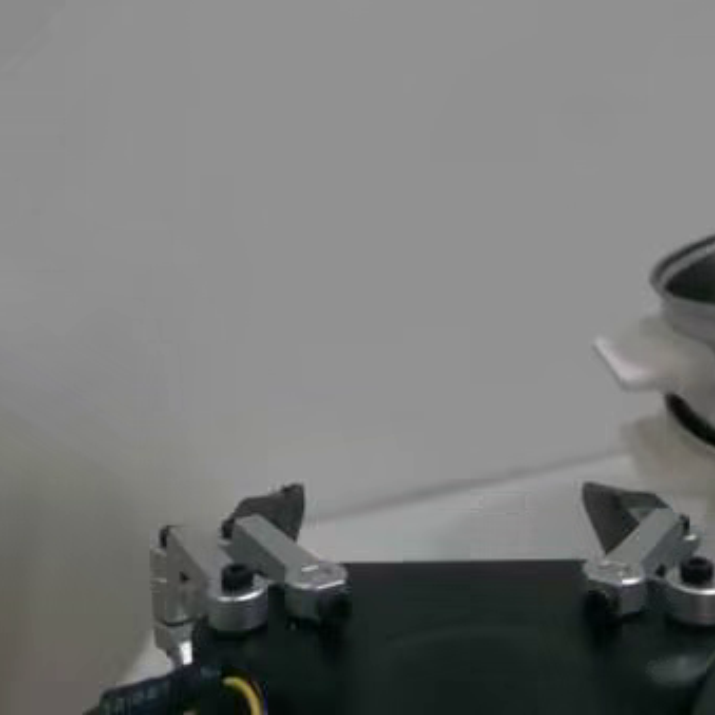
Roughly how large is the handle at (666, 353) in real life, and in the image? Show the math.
True size ≈ 4.8 cm
Opposite edges: (606, 366), (707, 345)
Apparent size = √((707 - 606)² + (366 - 345)²) = 103 px
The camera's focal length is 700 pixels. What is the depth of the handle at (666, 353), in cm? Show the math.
Depth = focal length · true size / apparent size = 700 · 4.8 / 103 = 32.6 cm
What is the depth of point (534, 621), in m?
0.149
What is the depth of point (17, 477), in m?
0.723
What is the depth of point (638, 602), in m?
0.153
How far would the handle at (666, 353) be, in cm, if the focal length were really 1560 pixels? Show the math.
Depth = focal length · true size / apparent size = 1560 · 4.8 / 103 = 72.7 cm
